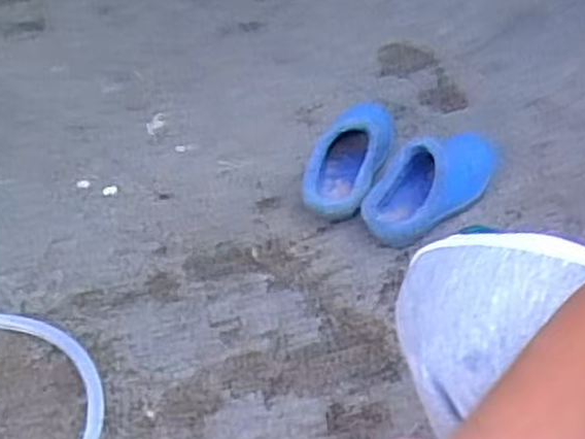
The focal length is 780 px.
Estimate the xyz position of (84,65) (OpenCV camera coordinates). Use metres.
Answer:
(-0.380, -0.282, 1.455)

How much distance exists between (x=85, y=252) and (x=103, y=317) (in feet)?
0.429

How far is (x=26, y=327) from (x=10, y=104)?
1.768 feet

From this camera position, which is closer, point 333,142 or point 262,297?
point 262,297

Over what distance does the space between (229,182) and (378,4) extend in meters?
0.577

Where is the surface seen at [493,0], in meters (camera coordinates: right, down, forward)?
(0.397, -0.432, 1.535)

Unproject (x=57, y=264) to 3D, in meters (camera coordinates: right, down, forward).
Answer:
(-0.320, 0.061, 1.084)

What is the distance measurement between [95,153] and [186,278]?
33.5 cm

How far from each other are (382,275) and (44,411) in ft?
1.450

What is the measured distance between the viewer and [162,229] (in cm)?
112.4

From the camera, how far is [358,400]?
893 mm

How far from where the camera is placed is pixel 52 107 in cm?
137.5

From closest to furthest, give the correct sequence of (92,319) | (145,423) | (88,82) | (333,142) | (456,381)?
(456,381) → (145,423) → (92,319) → (333,142) → (88,82)

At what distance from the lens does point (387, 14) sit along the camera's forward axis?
1.512 metres

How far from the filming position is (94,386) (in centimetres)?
92.7

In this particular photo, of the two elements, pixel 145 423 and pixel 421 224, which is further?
pixel 421 224

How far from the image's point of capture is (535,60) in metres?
1.383

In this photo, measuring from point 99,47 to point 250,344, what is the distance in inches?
30.87

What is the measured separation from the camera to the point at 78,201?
1.185 m

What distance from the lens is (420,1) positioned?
155.0 cm

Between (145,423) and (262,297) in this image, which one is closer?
(145,423)

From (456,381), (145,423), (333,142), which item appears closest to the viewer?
(456,381)

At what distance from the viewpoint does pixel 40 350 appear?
3.195ft
